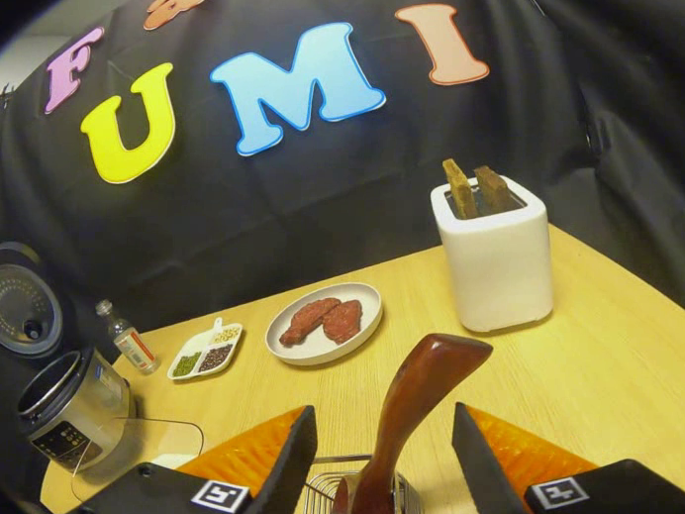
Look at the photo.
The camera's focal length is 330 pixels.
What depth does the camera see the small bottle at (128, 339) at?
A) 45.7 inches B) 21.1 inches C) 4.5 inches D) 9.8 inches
B) 21.1 inches
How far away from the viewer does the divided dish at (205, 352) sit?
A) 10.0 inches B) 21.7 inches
B) 21.7 inches
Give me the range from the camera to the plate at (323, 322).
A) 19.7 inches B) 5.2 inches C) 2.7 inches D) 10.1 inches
A) 19.7 inches
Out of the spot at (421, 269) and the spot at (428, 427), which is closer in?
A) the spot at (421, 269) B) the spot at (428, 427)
B) the spot at (428, 427)
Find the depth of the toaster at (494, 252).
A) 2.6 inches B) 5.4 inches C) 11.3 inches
C) 11.3 inches
